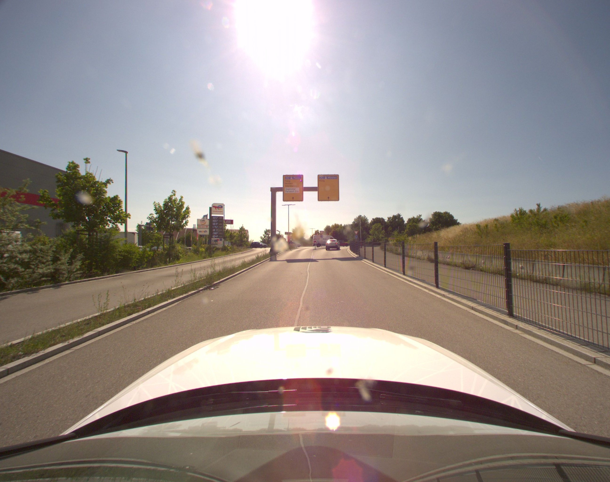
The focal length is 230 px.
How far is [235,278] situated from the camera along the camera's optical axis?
1017cm

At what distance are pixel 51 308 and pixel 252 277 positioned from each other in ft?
19.4

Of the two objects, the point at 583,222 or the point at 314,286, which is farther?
the point at 583,222

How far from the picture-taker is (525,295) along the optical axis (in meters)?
6.18

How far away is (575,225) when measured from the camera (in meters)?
13.4

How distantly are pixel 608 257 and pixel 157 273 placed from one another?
19.7 meters

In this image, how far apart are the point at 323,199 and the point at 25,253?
21.5 meters

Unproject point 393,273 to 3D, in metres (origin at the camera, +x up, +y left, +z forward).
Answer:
(-1.44, -3.60, 9.73)

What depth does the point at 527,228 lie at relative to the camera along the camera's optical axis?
16.7 m

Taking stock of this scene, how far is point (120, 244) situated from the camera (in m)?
11.6

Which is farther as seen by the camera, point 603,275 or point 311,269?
point 311,269

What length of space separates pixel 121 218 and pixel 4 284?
5.13 metres

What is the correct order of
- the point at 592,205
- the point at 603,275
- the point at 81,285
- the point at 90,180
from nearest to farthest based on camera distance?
the point at 603,275 → the point at 81,285 → the point at 90,180 → the point at 592,205

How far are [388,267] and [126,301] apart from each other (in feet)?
34.3

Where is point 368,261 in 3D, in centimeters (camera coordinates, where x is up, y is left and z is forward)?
(-139, -381, 1471)

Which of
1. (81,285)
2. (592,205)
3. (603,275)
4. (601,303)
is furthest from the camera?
(592,205)

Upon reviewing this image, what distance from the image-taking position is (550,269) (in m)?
8.08

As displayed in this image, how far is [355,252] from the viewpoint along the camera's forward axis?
71.6 feet

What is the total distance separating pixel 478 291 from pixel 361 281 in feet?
11.4

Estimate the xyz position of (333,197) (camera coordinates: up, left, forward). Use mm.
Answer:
(4673, -2691, 25547)

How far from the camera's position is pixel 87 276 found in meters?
9.44

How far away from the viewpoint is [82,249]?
10.2m

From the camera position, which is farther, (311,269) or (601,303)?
(311,269)
